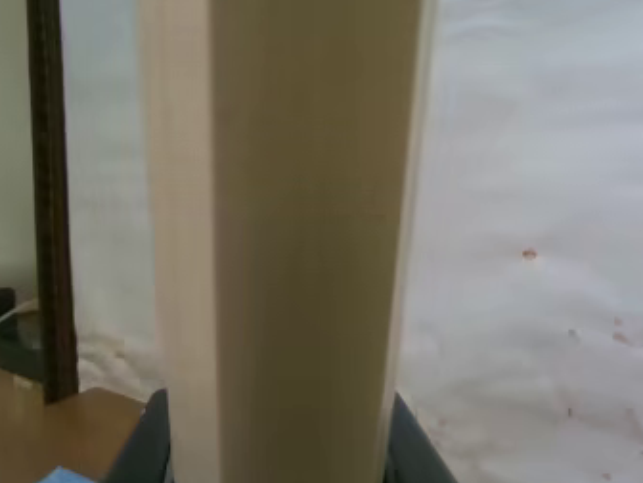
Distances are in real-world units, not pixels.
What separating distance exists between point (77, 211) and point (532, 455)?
733mm

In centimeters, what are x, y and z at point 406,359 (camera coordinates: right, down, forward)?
(8.4, 11.8, 65.1)

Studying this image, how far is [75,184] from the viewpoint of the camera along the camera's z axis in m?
0.968

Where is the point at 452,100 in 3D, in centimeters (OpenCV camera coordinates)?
(12.1, -13.2, 59.1)

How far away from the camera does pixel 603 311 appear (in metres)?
0.539

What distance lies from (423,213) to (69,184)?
0.623 m

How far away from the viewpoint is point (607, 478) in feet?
1.813

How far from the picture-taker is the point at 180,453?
0.232 ft

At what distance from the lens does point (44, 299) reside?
40.75 inches

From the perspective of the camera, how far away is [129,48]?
2.826ft

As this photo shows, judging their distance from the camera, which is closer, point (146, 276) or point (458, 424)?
point (458, 424)

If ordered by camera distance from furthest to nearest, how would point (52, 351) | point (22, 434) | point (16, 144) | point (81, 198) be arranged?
point (16, 144), point (52, 351), point (81, 198), point (22, 434)

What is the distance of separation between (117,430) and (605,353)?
1.937 ft

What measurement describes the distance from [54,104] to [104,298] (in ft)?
1.077

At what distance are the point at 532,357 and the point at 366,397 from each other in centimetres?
54.9

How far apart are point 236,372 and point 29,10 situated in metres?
1.105

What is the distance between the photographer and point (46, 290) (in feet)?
3.383

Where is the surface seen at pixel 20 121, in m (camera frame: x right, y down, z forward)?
(-0.857, -0.339, 1.697)

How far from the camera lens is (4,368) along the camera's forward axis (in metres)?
1.197

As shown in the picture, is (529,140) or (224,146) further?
(529,140)

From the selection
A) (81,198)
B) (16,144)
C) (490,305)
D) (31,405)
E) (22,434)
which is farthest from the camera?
(16,144)

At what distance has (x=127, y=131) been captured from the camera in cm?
88.1

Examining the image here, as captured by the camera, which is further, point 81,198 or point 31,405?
point 31,405
